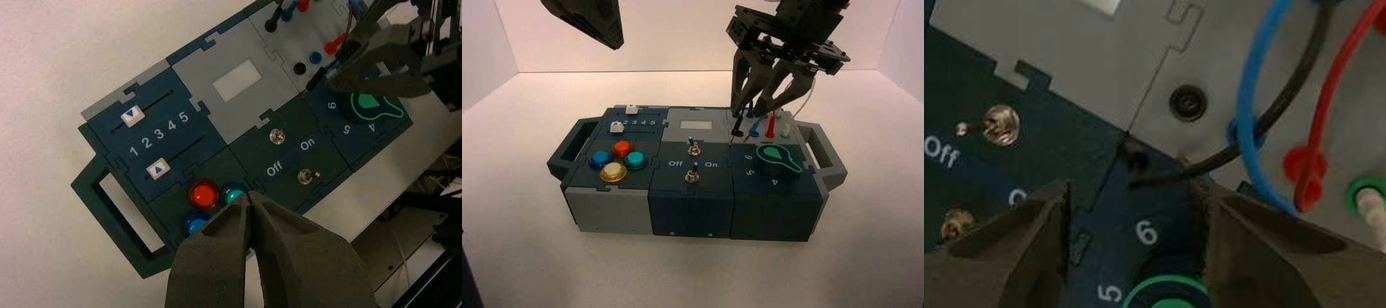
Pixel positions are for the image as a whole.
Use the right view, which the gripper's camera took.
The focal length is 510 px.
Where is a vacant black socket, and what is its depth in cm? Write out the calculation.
Location: (1188, 103)
Opposite edges: (1175, 116), (1201, 88)
Size in the image = sqrt((1201 - 1175)^2 + (116 - 88)^2) = 38 px
Real size: about 1.4 cm
Distance from the camera = focal length * real size / size in the image = 510 * 1.4 / 38 = 18.8 cm
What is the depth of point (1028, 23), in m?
0.21
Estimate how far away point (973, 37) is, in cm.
21.5
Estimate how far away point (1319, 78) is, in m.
0.17
